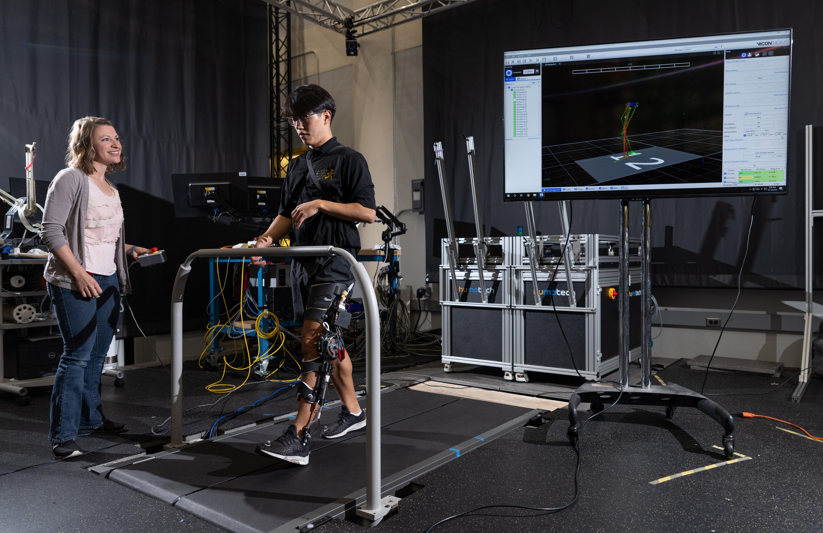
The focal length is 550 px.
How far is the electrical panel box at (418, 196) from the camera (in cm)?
566.0
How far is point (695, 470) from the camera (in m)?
2.084
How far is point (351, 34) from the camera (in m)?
5.895
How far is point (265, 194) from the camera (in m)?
4.285
